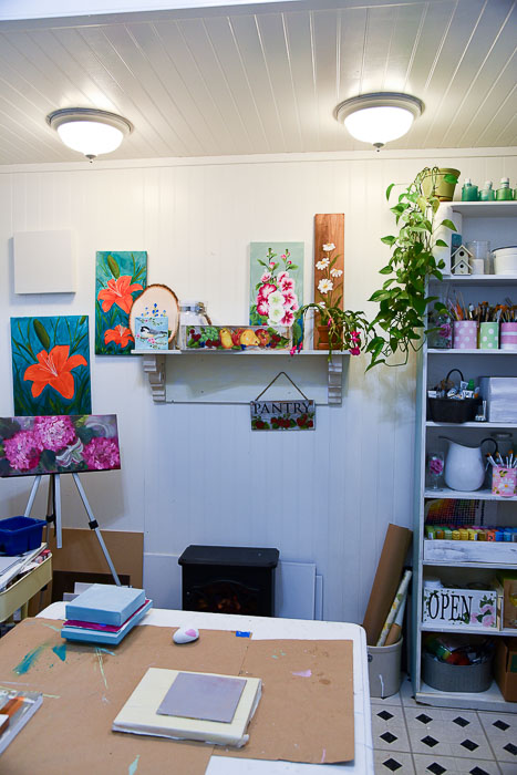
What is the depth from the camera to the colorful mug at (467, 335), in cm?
271.7
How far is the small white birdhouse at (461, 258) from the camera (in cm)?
272.9
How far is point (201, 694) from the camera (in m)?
1.340
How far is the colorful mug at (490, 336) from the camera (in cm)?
270.1
